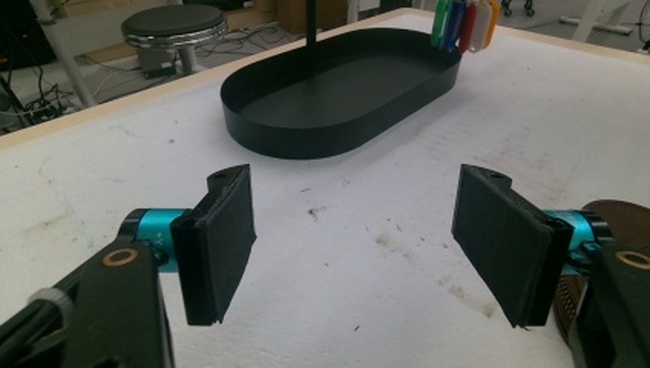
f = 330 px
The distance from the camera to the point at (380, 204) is 23.3 cm.
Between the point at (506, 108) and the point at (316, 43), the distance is 22.5 cm.
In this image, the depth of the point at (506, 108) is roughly 33.9 cm.
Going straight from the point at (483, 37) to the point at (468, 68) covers 8.1 cm.
